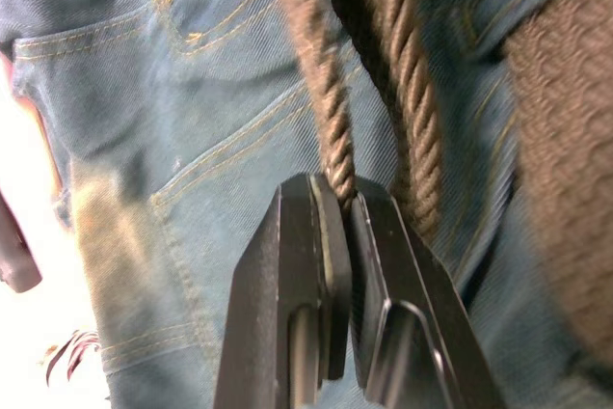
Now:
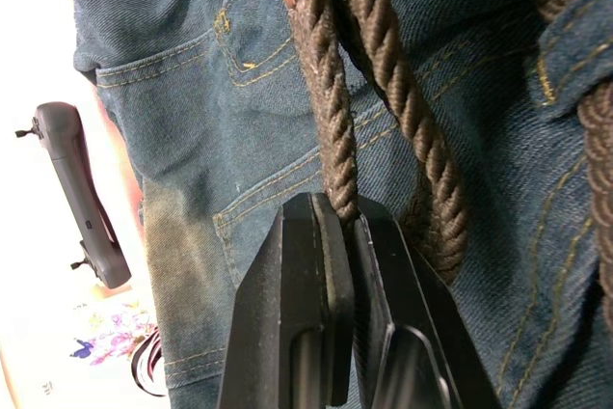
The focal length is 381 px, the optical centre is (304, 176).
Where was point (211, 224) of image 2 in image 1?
[149, 203]
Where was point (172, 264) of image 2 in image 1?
[106, 247]
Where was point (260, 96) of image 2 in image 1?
[208, 64]
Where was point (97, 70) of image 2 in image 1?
[18, 40]
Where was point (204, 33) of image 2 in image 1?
[143, 5]
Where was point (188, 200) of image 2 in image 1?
[124, 179]
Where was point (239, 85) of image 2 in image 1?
[184, 53]
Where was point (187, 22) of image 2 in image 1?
out of view
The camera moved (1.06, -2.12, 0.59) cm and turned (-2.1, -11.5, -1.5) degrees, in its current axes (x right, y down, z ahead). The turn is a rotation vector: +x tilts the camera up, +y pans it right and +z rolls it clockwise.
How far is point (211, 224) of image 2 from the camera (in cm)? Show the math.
Match in image 1: (149, 203)
Lens distortion: small
Corrected for the turn = (149, 203) rotated by (2.1, 11.5, 1.5) degrees = (232, 185)
Parallax in y = 185 − 224 = -39 px
Pixels from centre = 185 − 176 = 9 px
Depth = (focal length × move down − pixels from centre × move ahead) ÷ parallax = (381 × (-2.12) − 9 × 0.59) ÷ (-39) = (-807.72 − 5.31) ÷ (-39) = -813.03 ÷ (-39) = 20.8 cm
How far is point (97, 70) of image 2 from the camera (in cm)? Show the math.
Match in image 1: (18, 40)
Lens distortion: small
Corrected for the turn = (18, 40) rotated by (2.1, 11.5, 1.5) degrees = (124, 35)
Parallax in y = 35 − 70 = -35 px
Pixels from centre = 35 − 176 = -141 px
Depth = (focal length × move down − pixels from centre × move ahead) ÷ parallax = (381 × (-2.12) − (-141) × 0.59) ÷ (-35) = (-807.72 − (-83.19)) ÷ (-35) = -724.53 ÷ (-35) = 20.7 cm
